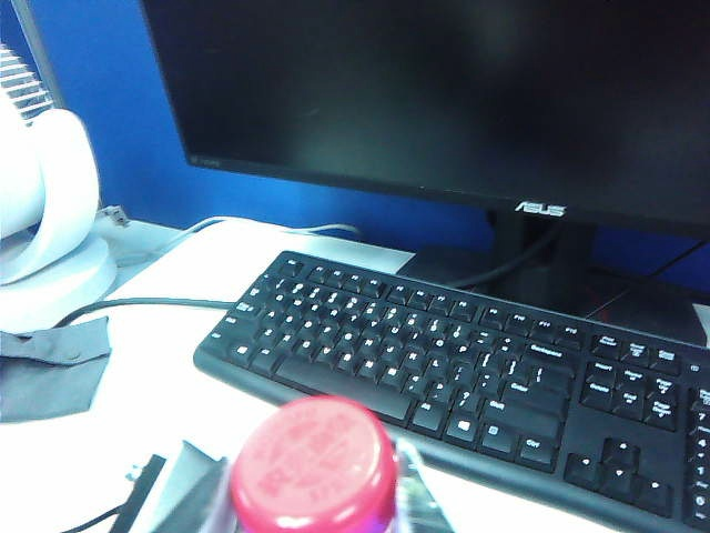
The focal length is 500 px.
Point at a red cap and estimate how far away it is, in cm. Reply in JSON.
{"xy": [316, 471], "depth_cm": 8.9}
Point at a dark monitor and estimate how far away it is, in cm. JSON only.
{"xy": [560, 110], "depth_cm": 30.0}
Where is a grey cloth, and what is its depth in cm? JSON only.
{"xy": [50, 366], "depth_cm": 42.7}
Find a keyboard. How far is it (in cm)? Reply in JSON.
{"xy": [578, 415], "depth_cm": 33.7}
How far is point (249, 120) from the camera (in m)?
0.403
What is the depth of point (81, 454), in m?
0.365
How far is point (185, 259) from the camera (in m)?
0.578
